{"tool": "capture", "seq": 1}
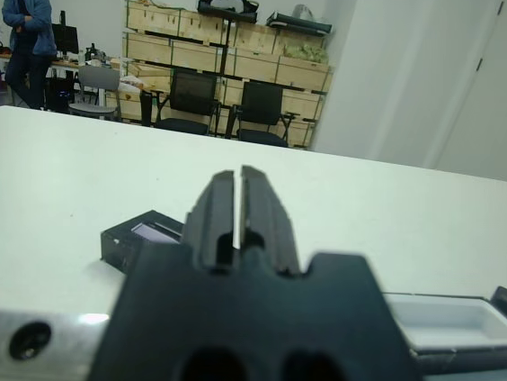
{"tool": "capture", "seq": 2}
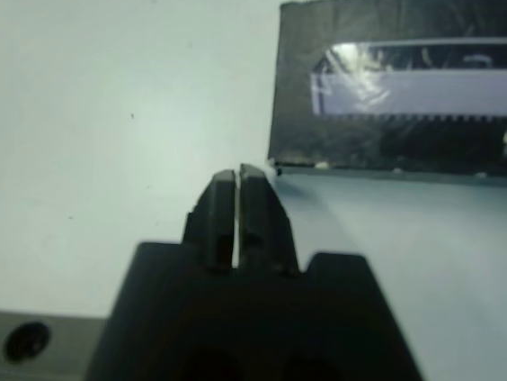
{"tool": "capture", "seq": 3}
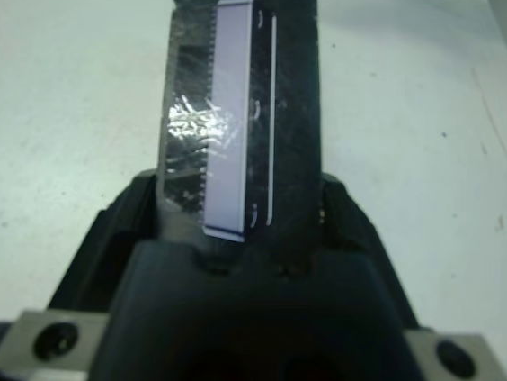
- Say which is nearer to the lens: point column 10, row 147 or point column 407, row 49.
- Point column 10, row 147 is in front.
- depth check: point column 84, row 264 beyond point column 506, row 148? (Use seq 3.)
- no
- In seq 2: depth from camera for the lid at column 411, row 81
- About 0.08 m.
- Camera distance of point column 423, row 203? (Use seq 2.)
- Somewhere near 0.11 m.
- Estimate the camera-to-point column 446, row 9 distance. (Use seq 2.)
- Around 0.08 m.
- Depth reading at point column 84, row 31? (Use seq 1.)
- I'd say 3.09 m.
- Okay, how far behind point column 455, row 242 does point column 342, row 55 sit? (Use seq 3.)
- Roughly 0.03 m.
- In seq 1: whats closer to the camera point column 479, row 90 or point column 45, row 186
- Going with point column 45, row 186.
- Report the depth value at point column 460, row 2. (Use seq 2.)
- About 0.08 m.
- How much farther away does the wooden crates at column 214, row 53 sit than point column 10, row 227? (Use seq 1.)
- Just about 2.41 m.
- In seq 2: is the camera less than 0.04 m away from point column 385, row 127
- no
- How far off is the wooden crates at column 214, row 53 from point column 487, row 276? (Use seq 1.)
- Straight line: 2.81 m.
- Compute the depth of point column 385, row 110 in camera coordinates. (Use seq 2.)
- It's about 0.08 m away.
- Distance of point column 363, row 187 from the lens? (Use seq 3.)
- Approximately 0.16 m.
